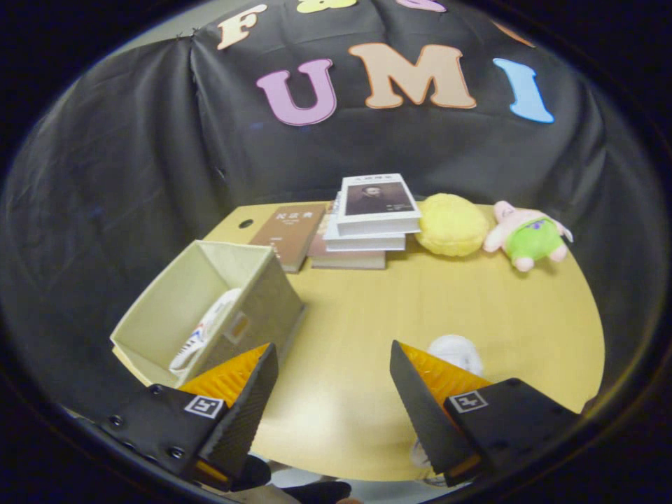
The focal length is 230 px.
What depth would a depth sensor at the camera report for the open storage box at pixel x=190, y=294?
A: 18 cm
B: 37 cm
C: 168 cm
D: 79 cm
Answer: B: 37 cm
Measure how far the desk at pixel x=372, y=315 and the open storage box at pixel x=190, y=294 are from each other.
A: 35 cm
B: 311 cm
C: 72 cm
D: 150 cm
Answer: A: 35 cm
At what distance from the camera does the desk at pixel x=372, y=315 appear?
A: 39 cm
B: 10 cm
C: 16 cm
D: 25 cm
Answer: A: 39 cm
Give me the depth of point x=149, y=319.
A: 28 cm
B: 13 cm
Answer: A: 28 cm
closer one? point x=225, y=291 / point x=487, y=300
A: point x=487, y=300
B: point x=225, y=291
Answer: A: point x=487, y=300
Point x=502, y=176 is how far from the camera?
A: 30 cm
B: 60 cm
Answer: B: 60 cm
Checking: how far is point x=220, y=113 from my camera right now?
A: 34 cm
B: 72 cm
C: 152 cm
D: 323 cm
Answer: B: 72 cm
